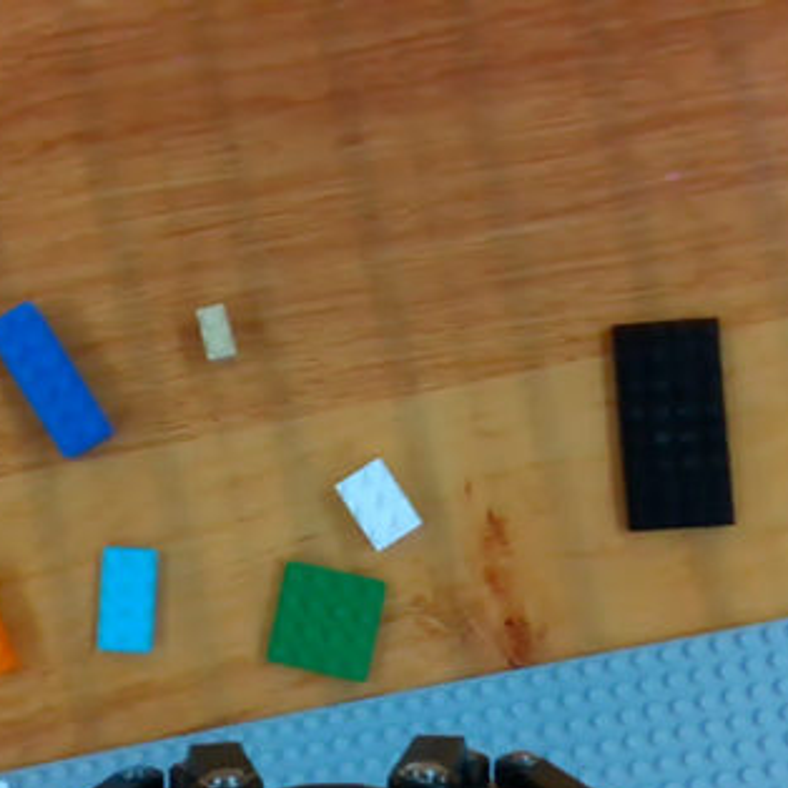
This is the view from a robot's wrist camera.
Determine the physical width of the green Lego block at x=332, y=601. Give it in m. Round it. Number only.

0.03

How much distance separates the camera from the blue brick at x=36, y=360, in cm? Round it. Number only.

34

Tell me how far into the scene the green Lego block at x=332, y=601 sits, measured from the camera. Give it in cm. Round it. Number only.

35

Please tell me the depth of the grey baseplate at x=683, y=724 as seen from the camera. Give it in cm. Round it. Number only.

34

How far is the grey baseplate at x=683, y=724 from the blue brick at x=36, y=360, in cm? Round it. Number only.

22

